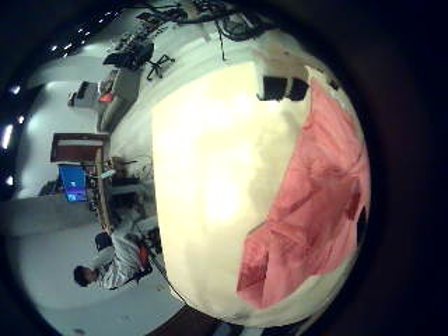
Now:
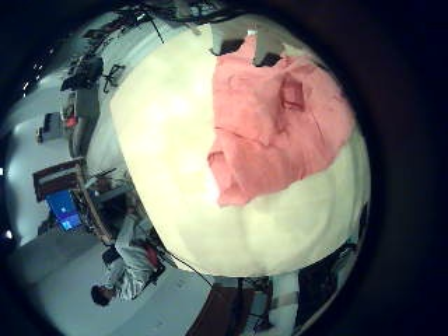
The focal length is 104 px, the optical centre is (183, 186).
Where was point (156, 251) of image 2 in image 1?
[148, 252]
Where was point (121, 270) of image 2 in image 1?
[109, 259]
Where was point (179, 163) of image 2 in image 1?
[220, 239]
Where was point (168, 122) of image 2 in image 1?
[228, 193]
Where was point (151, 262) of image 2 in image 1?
[140, 261]
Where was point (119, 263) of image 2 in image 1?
[110, 252]
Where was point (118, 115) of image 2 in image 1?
[160, 132]
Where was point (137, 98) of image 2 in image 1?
[195, 128]
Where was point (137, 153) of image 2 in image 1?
[173, 196]
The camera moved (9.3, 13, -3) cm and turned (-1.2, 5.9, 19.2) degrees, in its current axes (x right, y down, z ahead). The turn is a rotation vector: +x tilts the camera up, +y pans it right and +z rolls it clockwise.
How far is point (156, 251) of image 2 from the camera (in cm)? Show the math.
In image 1: (148, 252)
Lens distortion: too large to triangulate
Depth ≈ 107.2 cm
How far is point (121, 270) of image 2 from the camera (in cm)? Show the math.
In image 1: (109, 259)
Lens distortion: too large to triangulate
Depth ≈ 86.0 cm
